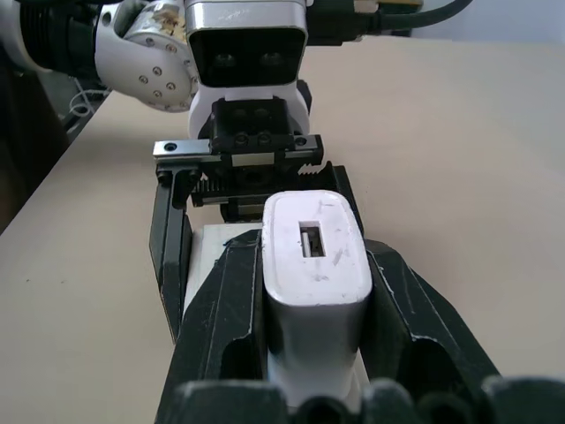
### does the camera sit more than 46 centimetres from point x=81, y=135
no

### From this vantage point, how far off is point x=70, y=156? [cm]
28.0 centimetres or so.

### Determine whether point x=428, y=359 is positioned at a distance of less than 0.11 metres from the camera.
yes

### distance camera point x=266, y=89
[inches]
About 6.5 inches.

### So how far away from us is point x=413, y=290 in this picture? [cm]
Its depth is about 6.8 centimetres.

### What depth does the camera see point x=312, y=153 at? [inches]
Depth: 6.0 inches.

